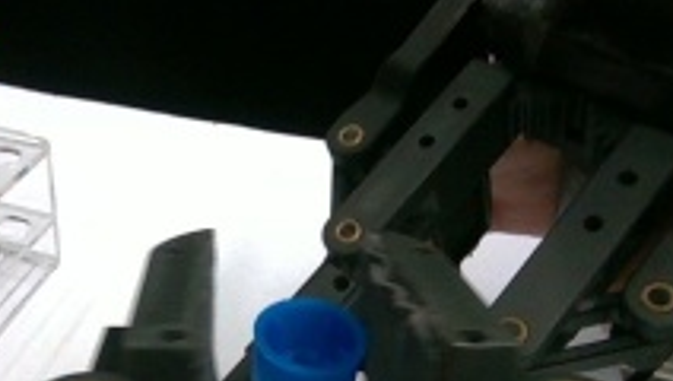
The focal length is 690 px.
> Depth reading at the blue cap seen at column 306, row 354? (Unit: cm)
10.6 centimeters
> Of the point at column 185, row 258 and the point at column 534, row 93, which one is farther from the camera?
the point at column 534, row 93
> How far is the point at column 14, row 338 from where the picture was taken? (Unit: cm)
29.1 centimeters
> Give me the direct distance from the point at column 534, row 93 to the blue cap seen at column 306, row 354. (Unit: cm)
7.6 centimeters
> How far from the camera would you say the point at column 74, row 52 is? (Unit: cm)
108.1 centimeters
